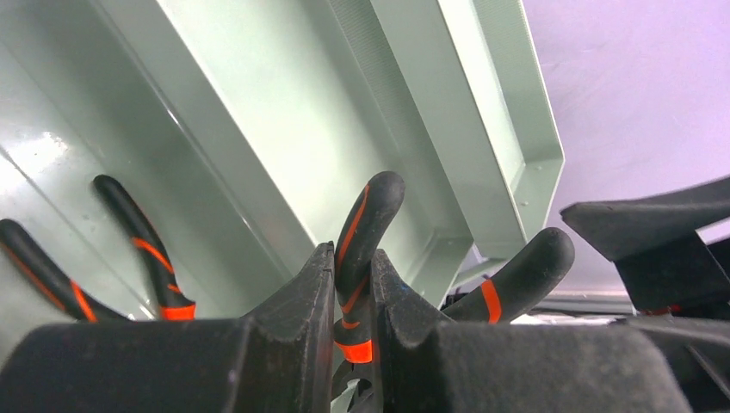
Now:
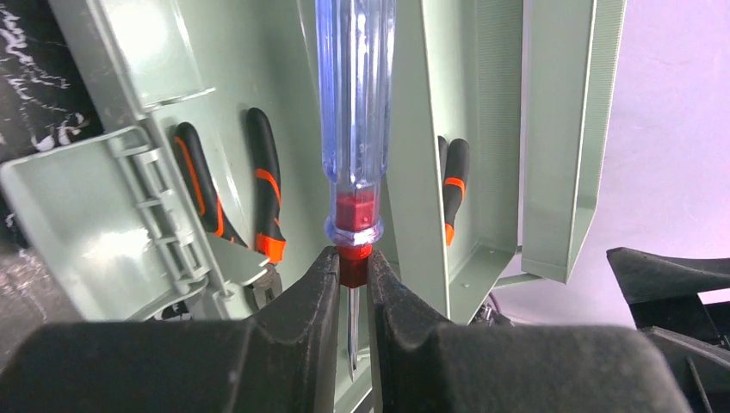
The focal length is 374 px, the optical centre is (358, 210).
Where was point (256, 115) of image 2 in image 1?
[102, 182]
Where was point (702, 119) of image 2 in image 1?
[658, 16]
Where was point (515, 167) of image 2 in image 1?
[431, 143]
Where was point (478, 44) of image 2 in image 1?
[334, 22]
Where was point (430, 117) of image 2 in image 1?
[243, 130]
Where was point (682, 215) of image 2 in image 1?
[677, 129]
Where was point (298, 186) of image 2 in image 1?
[204, 239]
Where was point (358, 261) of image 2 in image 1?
moved
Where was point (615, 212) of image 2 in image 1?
[603, 149]
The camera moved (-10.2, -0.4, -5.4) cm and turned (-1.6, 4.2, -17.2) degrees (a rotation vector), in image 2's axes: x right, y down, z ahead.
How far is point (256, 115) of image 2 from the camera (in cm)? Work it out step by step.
Same point in image 1: (102, 182)
Lens distortion: small
With the camera's turn undone = (102, 182) rotated by (1.6, -4.2, 17.2) degrees = (81, 87)
Parallax in x = 81 − 256 = -175 px
Pixels from centre = 81 − 358 = -277 px
Depth = (focal length × move right − pixels from centre × move ahead) ÷ parallax = (374 × (-10.2) − (-277) × (-5.4)) ÷ (-175) = (-3814.8 − 1495.8) ÷ (-175) = -5310.6 ÷ (-175) = 30.3 cm
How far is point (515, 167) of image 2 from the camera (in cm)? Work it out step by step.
Same point in image 1: (431, 143)
Lens distortion: small
With the camera's turn undone = (431, 143) rotated by (1.6, -4.2, 17.2) degrees = (421, 154)
Parallax in x = 421 − 515 = -94 px
Pixels from centre = 421 − 358 = 63 px
Depth = (focal length × move right − pixels from centre × move ahead) ÷ parallax = (374 × (-10.2) − 63 × (-5.4)) ÷ (-94) = (-3814.8 − (-340.2)) ÷ (-94) = -3474.6 ÷ (-94) = 37.0 cm
